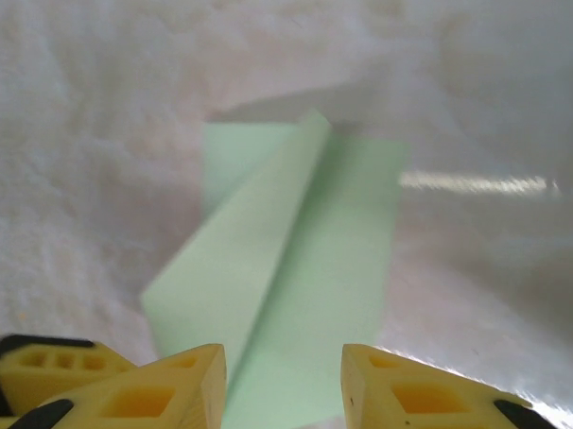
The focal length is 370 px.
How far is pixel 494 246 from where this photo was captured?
0.106 m

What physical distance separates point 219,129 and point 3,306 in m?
0.436

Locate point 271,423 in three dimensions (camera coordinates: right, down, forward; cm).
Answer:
(-0.7, 9.8, 17.1)

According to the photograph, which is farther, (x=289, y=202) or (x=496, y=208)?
(x=289, y=202)

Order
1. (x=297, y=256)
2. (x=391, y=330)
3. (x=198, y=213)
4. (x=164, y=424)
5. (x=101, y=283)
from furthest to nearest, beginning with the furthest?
1. (x=101, y=283)
2. (x=198, y=213)
3. (x=297, y=256)
4. (x=391, y=330)
5. (x=164, y=424)

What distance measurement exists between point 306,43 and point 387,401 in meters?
0.119

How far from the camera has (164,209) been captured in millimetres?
202

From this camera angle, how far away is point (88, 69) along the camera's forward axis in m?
0.234

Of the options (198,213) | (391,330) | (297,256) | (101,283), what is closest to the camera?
(391,330)

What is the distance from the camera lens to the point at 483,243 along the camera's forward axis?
0.353ft

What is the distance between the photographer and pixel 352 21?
12.4cm

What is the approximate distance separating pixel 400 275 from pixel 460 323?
23mm

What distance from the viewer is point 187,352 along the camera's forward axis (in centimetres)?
8.3

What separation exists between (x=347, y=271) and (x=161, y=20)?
0.152 meters

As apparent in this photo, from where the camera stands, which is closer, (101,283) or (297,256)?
(297,256)

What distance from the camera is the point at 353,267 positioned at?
135 mm

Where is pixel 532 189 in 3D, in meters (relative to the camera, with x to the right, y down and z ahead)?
(0.065, -0.007, 0.099)

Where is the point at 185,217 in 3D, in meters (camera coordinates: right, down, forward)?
(-0.052, 0.002, 0.191)

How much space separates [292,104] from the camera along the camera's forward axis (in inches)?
5.60

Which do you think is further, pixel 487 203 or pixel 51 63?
pixel 51 63

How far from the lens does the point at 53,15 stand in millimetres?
254

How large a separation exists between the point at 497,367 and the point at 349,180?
7.4 cm

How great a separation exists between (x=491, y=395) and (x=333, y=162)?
0.291ft
